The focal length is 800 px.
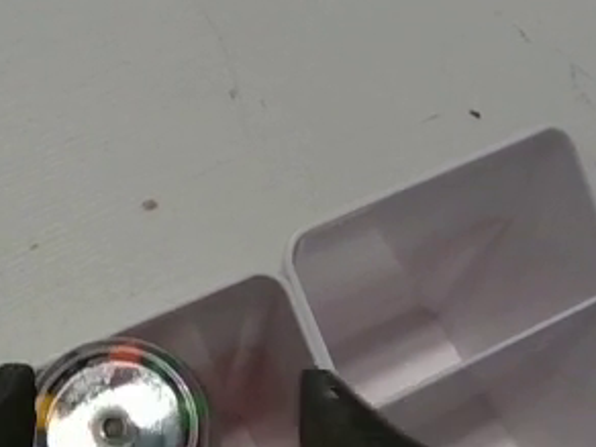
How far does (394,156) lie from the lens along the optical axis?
39.3 cm

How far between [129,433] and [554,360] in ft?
0.559

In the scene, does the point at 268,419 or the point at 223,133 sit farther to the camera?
the point at 223,133

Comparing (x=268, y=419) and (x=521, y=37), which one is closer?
(x=268, y=419)

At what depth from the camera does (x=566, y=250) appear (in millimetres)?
260

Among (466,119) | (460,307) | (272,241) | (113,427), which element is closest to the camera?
(113,427)

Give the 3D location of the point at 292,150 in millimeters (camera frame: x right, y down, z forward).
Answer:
(-3, -34, 387)

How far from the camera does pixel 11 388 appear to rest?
0.126 meters

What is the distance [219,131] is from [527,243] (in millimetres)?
166

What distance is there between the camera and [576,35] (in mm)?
445

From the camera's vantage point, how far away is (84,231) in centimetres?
35.1

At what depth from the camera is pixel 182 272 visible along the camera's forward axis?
349 mm

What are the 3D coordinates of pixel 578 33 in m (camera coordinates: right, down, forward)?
(0.143, -0.097, 0.446)

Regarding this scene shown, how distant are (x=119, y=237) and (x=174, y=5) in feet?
0.444

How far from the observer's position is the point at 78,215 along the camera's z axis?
354mm

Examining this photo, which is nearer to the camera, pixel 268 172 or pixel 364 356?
pixel 364 356

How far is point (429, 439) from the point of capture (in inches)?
12.88

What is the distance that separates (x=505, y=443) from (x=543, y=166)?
0.433ft

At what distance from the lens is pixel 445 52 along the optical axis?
427 millimetres

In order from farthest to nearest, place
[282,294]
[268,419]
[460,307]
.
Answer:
[460,307], [268,419], [282,294]

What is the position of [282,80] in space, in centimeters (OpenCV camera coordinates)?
(-0.9, -7.0, 40.5)

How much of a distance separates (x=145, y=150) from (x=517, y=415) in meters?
0.199

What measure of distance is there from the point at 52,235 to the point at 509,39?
25.3 centimetres
